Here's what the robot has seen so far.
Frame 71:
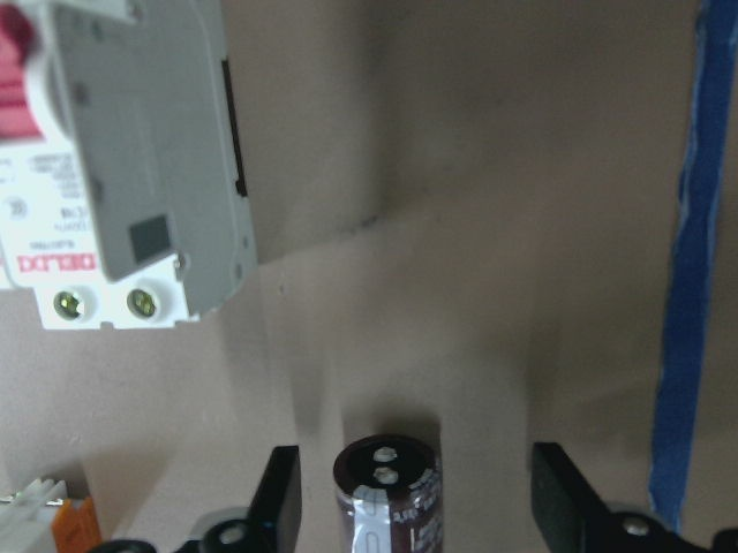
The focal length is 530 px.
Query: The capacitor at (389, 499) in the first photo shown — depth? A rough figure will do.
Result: About 14 centimetres.
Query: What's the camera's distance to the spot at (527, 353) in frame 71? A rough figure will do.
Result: About 15 centimetres.
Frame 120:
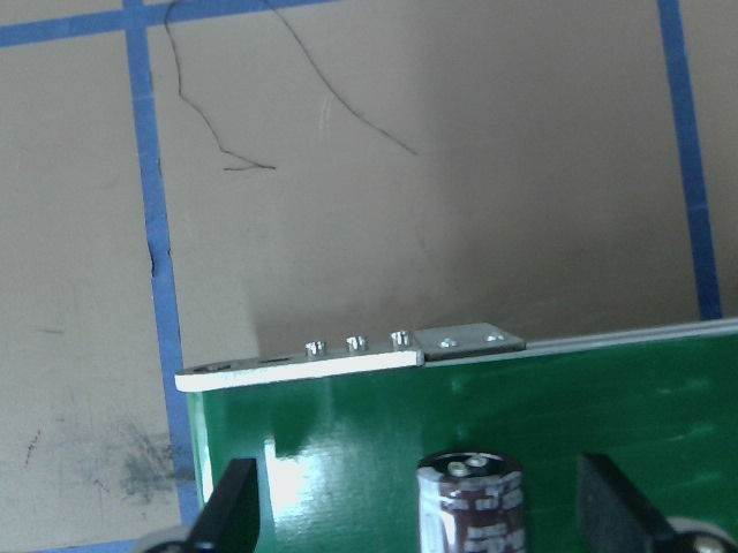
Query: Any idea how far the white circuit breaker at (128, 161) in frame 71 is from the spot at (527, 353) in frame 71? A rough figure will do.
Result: About 11 centimetres.
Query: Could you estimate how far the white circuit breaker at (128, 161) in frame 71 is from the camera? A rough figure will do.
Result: About 10 centimetres.
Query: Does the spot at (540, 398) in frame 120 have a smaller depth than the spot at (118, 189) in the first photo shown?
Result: No.
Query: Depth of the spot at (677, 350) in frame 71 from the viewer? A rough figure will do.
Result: About 14 centimetres.
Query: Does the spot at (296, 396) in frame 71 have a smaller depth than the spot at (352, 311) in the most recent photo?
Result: Yes.
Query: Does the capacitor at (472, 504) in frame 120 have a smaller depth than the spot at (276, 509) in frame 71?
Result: No.
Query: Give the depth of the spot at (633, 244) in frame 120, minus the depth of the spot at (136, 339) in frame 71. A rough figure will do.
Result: 7 centimetres.
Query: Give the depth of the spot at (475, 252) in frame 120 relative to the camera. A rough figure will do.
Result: About 24 centimetres.
